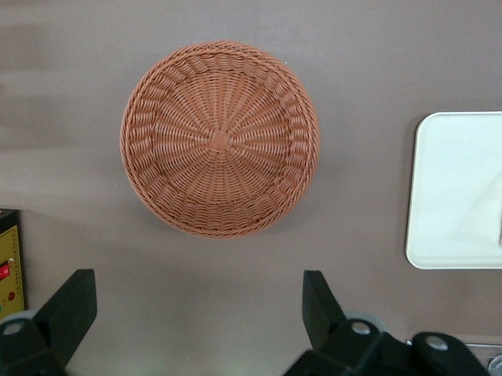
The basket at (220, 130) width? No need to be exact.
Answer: Somewhere near 291 mm.
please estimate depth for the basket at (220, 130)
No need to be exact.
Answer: It's about 559 mm away.
